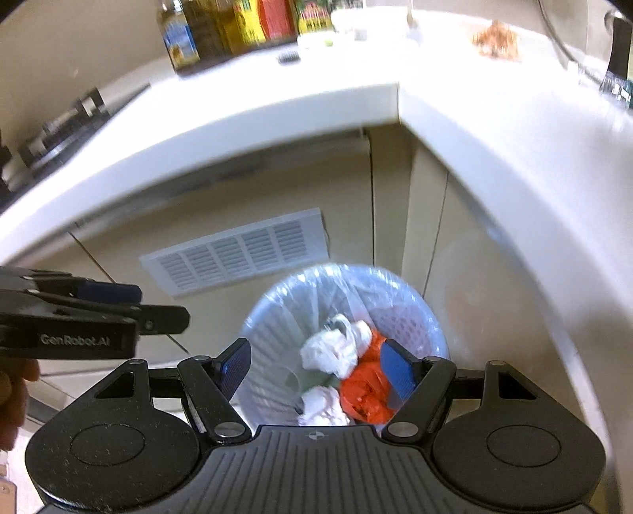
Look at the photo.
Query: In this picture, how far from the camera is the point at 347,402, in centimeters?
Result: 31 cm
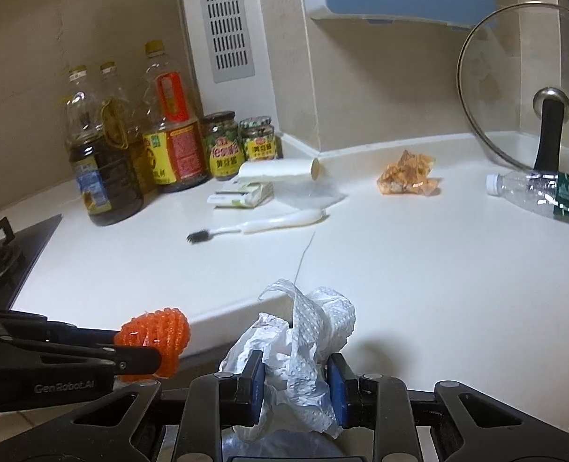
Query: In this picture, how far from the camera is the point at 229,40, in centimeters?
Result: 61 cm
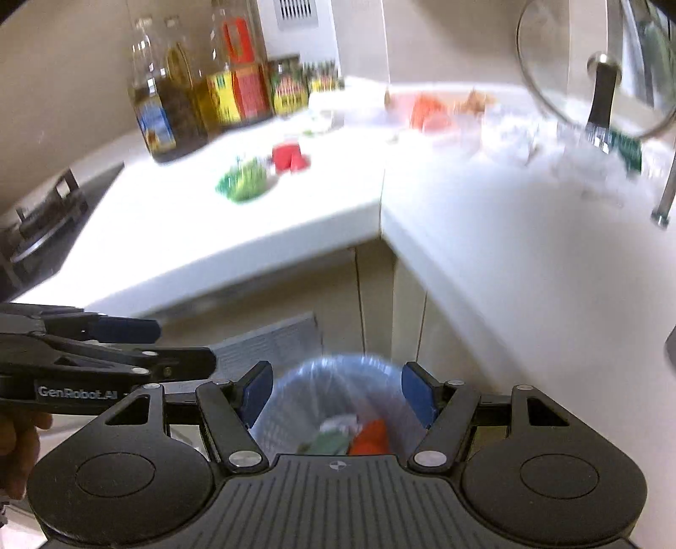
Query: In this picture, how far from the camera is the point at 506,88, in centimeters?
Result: 43 cm
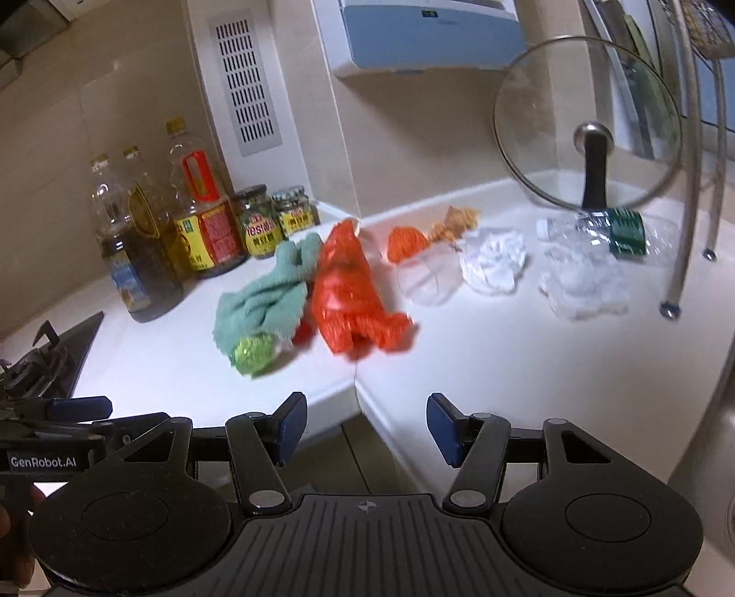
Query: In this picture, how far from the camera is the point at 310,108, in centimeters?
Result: 47 cm
